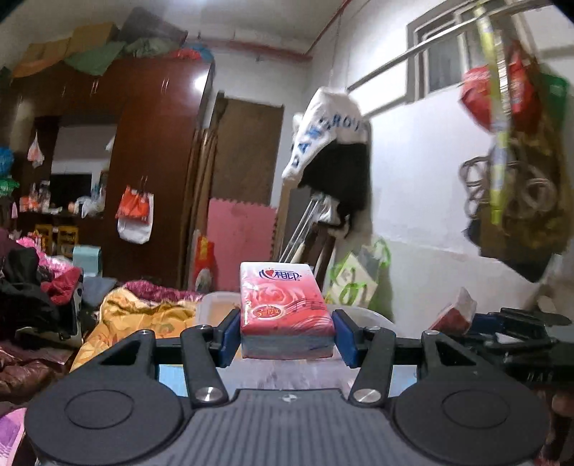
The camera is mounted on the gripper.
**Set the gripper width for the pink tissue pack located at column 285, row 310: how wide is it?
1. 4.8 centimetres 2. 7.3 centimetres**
1

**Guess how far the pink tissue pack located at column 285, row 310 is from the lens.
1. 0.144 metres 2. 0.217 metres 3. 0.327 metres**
1

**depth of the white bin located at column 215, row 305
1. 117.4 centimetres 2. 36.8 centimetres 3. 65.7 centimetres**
2

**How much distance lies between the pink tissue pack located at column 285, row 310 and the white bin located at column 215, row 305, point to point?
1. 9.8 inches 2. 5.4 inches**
1

